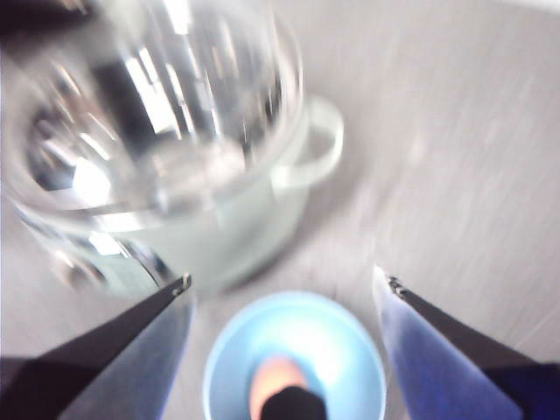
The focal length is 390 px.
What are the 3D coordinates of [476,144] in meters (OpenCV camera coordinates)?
(0.206, -0.070, 0.432)

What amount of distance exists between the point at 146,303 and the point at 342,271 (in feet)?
0.900

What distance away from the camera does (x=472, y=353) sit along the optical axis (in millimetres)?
83

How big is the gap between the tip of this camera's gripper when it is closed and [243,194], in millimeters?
139

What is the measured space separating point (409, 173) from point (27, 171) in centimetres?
34.2

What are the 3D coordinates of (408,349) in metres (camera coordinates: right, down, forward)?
(0.032, 0.038, 0.105)

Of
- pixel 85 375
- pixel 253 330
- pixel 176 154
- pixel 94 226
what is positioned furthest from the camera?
pixel 176 154

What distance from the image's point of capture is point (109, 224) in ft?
0.798

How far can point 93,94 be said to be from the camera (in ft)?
1.191

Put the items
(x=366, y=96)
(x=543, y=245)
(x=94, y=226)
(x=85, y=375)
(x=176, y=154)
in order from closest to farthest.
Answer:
(x=85, y=375)
(x=94, y=226)
(x=543, y=245)
(x=176, y=154)
(x=366, y=96)

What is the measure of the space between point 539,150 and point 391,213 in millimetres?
180

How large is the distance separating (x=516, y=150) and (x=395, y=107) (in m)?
0.138

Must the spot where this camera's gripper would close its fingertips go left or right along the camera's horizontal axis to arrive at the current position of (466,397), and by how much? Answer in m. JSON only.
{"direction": "right", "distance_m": 0.037}

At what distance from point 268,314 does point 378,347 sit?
0.328 feet

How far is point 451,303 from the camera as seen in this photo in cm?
34.0

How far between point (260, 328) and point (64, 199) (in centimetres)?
16.9

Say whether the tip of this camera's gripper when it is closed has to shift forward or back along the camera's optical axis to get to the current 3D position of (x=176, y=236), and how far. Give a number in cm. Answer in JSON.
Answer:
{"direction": "forward", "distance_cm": 12.5}

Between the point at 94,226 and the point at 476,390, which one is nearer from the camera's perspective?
the point at 476,390

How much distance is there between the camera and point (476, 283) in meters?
0.347

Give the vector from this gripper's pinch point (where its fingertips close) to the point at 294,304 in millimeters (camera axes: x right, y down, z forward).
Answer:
(6, 46, 162)

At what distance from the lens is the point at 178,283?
119 mm

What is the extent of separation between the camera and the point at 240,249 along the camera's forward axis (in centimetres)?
30.2

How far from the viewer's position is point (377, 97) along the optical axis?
482 millimetres

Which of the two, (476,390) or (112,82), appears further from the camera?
(112,82)

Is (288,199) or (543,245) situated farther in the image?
(543,245)

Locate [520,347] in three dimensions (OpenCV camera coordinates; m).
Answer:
(0.186, 0.111, 0.316)

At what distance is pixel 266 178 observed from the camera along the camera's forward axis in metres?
0.271
